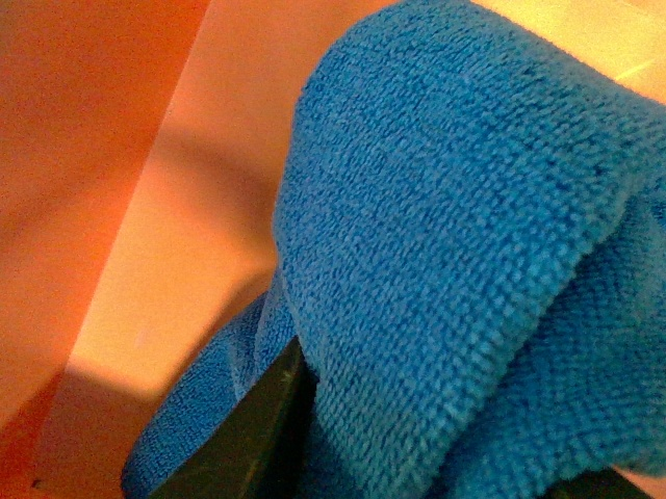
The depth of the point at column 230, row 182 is 18.4 cm.
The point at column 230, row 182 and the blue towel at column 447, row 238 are 14.0 cm apart.
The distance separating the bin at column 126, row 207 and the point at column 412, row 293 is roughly 15.5 cm.
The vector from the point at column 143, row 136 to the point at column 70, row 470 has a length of 14.7 cm.
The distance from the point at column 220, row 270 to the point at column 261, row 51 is 10.0 cm.
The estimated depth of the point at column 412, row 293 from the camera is 6.3 cm.
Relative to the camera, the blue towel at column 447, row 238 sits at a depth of 6.2 cm.
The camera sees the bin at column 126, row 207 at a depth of 17.8 cm.
